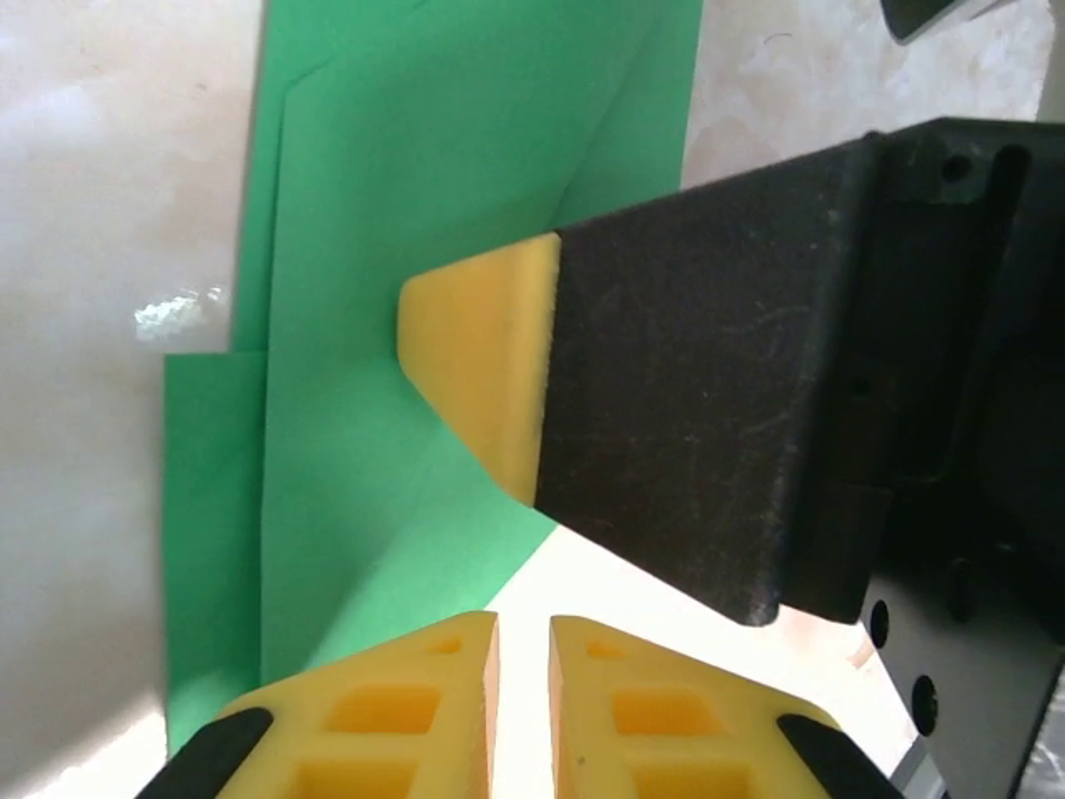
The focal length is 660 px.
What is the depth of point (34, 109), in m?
0.078
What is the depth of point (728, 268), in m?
0.063
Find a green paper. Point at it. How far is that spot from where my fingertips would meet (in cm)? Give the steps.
Where the fingertips would meet: at (527, 644), depth: about 9.4 cm
Green paper: at (212, 395), depth: about 9.4 cm
Ahead = object depth - fingertip depth = 9.4 - 9.4 = 0.0 cm
Right of the fingertips: about -4.6 cm
Down from the fingertips: about -3.6 cm
Total distance = sqrt(ahead^2 + right^2 + down^2) = sqrt(0.0^2 + (-4.6)^2 + (-3.6)^2) = 5.8 cm
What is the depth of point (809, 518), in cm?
6.6
